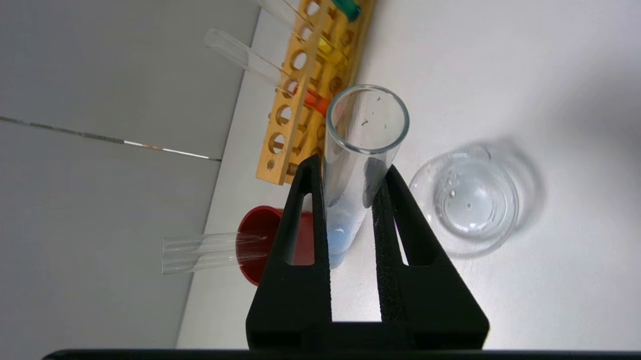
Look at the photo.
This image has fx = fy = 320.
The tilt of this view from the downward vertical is 37°.
